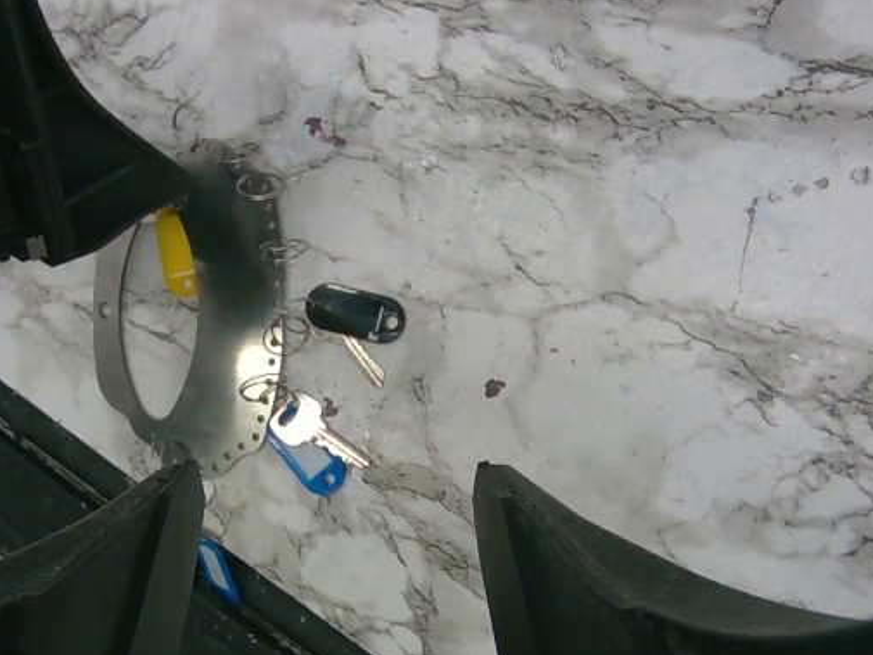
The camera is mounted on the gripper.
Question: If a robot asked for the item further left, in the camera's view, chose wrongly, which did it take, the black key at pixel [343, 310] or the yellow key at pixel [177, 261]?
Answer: The black key.

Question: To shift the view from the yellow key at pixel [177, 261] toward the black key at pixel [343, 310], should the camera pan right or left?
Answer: Right.

